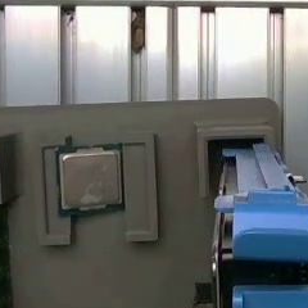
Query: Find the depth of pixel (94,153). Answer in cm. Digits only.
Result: 28.6
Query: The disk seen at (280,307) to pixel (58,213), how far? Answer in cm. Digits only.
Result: 20.4
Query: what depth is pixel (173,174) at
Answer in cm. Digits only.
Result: 29.1
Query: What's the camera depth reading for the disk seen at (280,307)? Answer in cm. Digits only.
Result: 10.3
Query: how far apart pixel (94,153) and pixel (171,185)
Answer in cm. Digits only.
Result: 4.6
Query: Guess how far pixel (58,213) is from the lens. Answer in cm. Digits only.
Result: 29.2
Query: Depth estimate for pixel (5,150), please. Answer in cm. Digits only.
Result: 28.4
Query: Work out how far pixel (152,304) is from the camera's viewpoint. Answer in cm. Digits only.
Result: 30.2
